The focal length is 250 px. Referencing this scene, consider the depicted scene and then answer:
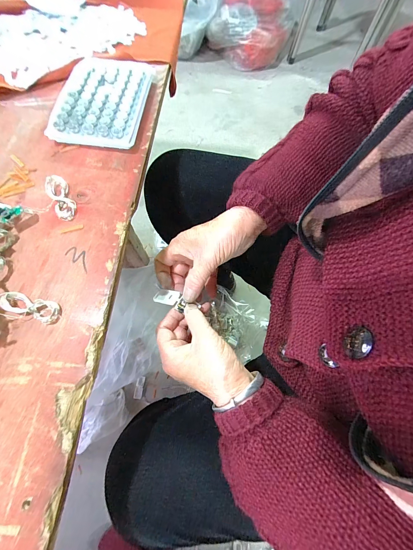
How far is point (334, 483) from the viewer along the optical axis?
18.4 cm

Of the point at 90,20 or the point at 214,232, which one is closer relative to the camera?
the point at 214,232

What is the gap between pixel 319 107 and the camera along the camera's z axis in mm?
280

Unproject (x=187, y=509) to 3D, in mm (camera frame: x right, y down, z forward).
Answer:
(-18, 212, 226)

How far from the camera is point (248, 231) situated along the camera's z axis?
27.9 cm

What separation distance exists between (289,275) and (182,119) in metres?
0.981

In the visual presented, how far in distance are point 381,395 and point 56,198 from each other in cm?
31.3

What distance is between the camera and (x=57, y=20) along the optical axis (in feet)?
1.154

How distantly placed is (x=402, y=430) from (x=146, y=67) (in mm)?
430

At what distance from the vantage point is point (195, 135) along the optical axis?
0.984m

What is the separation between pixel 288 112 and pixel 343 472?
47.05 inches

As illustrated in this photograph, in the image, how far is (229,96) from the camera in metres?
1.066

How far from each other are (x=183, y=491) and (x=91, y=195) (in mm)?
296

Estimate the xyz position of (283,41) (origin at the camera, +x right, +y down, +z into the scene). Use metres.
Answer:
(0.336, -1.015, 1.087)

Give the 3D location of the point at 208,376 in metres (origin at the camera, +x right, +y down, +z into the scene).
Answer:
(0.002, 0.093, 0.230)

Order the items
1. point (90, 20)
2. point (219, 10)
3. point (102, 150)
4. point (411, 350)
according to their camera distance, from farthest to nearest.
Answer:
point (219, 10)
point (90, 20)
point (102, 150)
point (411, 350)

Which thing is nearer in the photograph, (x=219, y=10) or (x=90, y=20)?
(x=90, y=20)

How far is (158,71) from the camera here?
0.318 metres

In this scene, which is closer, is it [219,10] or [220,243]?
[220,243]

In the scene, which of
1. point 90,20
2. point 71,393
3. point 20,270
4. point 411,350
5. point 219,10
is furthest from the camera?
point 219,10

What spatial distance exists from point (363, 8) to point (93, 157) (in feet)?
6.493

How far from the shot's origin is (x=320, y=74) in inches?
44.29

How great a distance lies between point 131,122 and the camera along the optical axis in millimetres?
280
